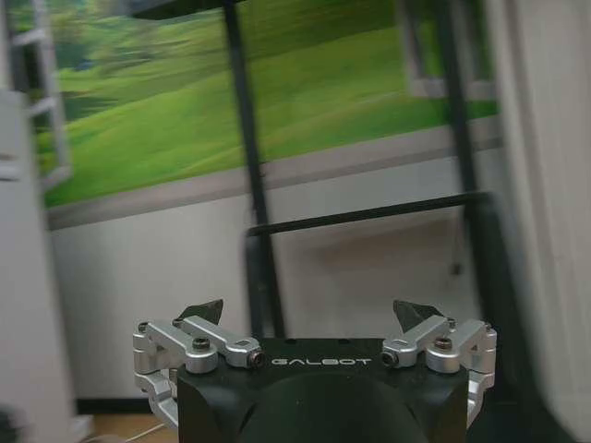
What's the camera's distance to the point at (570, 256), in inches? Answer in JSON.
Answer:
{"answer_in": 30.6}
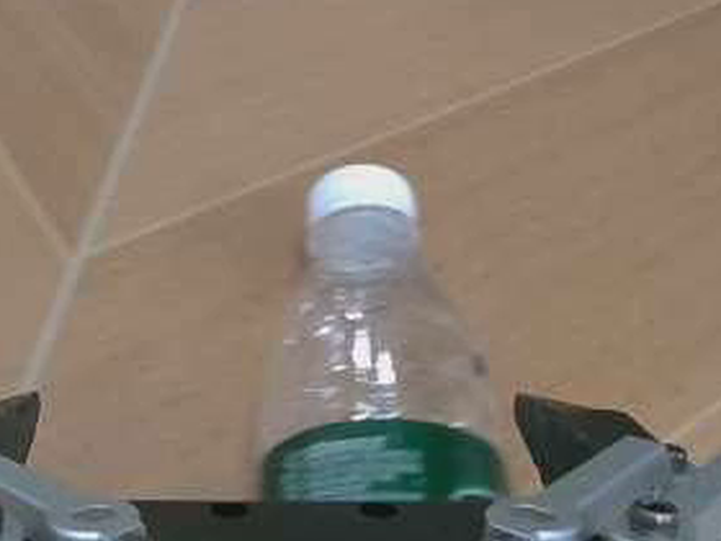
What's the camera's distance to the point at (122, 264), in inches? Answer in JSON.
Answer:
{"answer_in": 12.1}
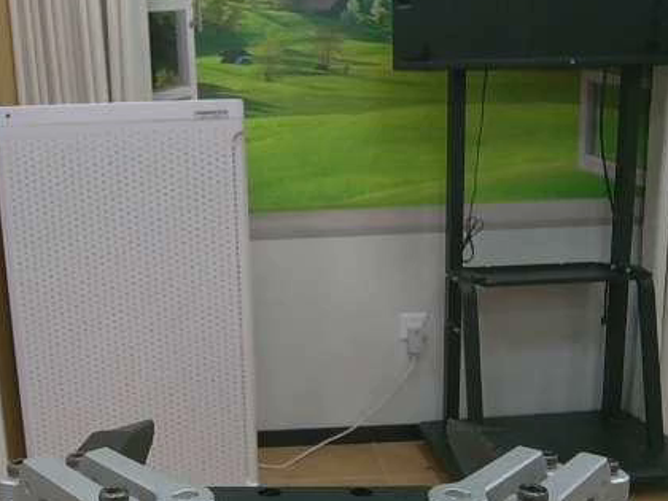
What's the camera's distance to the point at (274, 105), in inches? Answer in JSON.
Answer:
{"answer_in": 74.9}
